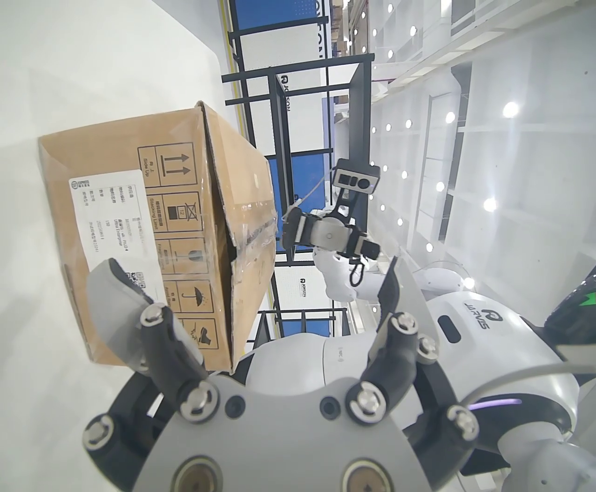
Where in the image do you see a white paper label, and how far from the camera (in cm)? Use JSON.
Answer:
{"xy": [112, 214], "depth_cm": 18.7}

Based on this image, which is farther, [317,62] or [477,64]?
[477,64]

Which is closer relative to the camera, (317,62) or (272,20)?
(317,62)

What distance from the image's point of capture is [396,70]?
505.5 cm

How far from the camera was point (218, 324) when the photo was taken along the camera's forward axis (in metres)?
0.204

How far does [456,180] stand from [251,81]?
486.8cm

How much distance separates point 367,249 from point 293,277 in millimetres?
3164

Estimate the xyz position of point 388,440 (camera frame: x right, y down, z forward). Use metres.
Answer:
(0.024, 0.044, 0.048)

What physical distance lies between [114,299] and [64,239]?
19.1cm

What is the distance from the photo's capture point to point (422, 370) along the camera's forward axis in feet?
0.245

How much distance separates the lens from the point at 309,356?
51.3 cm

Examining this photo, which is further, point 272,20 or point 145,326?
point 272,20

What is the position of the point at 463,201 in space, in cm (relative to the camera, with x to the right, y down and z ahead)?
(394.3, -108.2, 475.8)

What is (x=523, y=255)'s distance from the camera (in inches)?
141.17

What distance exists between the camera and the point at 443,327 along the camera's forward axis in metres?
0.426

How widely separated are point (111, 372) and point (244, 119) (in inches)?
119.65

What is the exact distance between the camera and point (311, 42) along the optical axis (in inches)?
90.08

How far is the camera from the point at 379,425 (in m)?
0.052
